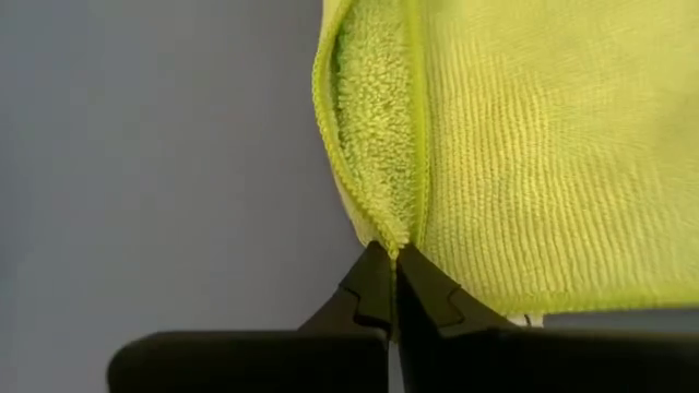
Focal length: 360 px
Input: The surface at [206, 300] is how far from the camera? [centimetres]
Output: Around 11.9 centimetres
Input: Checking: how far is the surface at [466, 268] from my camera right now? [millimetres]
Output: Around 108 millimetres
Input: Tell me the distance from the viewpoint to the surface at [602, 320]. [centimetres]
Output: Around 10.7 centimetres
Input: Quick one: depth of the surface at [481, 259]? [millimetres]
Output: Around 108 millimetres
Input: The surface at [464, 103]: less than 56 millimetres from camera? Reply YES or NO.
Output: NO
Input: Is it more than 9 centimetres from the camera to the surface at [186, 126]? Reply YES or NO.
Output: YES
